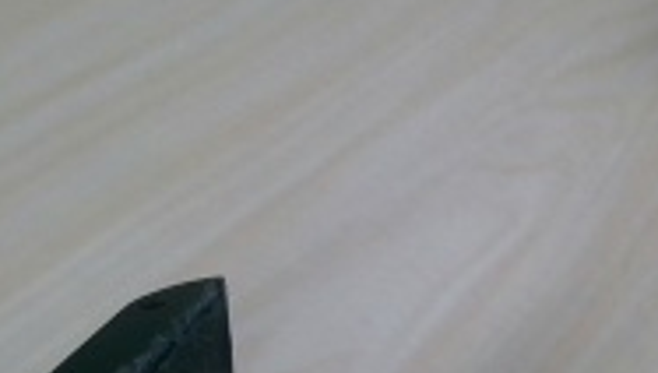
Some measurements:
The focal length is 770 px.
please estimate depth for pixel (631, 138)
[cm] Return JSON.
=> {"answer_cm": 26.2}
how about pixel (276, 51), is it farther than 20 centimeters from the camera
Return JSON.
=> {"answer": true}
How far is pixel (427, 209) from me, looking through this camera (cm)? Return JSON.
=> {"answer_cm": 24.2}
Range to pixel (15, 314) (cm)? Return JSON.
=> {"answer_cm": 22.1}
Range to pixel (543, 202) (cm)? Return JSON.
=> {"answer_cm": 24.5}
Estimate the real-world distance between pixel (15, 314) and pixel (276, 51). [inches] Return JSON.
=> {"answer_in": 4.9}
